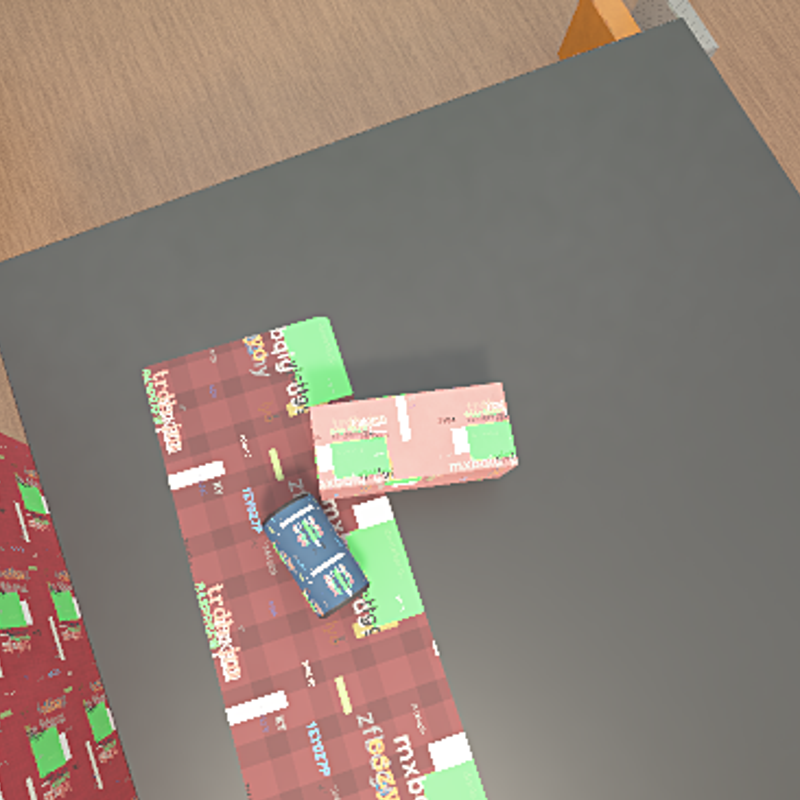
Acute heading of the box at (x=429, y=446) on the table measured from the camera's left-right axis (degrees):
9 deg
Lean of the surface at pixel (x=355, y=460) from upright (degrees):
90 deg
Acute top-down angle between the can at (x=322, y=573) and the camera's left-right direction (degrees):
55 deg
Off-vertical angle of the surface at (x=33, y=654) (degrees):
0 deg
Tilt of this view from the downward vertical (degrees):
17 deg
